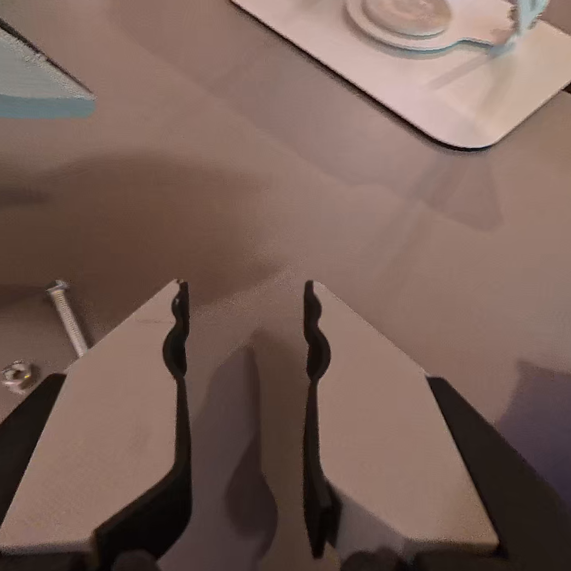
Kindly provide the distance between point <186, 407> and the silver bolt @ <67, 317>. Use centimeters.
Approximately 11.9cm.
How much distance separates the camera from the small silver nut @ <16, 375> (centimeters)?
Approximately 16.5cm.
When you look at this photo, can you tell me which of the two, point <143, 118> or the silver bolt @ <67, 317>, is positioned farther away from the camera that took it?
Point <143, 118>.
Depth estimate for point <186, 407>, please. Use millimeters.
Approximately 82mm.
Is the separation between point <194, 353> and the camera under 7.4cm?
Nope.
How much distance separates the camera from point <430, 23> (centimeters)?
Approximately 32.7cm.
